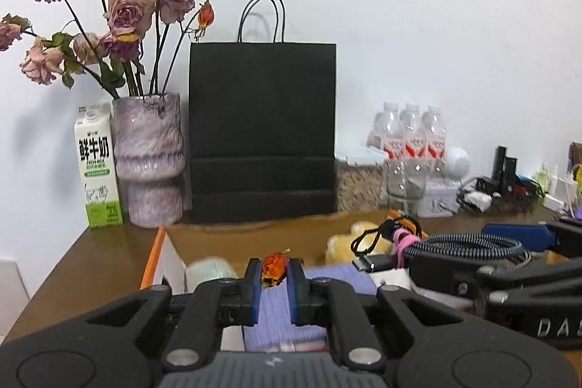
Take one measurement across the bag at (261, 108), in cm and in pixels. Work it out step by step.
True span ≈ 25.0 cm
Endpoints: (189, 108), (334, 108)
Span in the image = 334 - 189 = 145 px
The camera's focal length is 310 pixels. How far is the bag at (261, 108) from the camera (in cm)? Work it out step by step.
Depth = focal length * true span / span in the image = 310 * 25.0 / 145 = 53.4 cm
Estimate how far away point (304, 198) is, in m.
0.568
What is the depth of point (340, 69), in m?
0.622
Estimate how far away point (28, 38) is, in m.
0.492
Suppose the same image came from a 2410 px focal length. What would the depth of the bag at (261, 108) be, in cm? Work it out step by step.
Depth = focal length * true span / span in the image = 2410 * 25.0 / 145 = 415.5 cm
